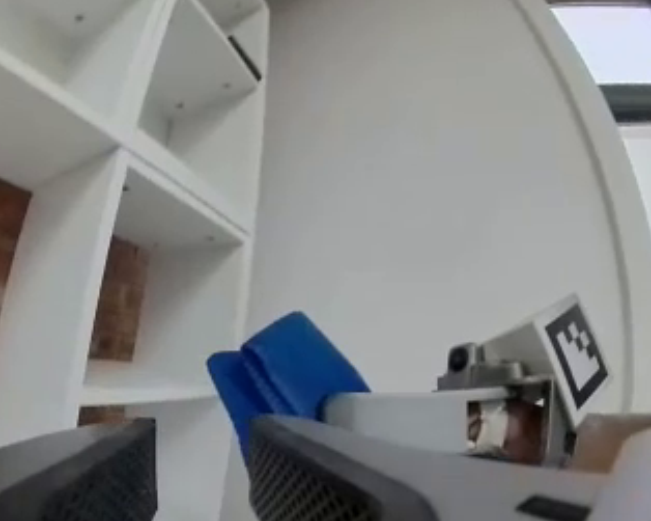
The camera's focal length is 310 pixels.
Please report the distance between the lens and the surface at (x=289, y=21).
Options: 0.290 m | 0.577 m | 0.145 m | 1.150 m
1.150 m

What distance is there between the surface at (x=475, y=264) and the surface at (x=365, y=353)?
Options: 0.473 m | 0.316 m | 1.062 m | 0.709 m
0.316 m

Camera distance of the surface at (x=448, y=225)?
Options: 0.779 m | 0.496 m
0.779 m

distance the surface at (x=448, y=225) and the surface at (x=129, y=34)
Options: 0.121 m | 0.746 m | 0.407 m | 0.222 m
0.746 m

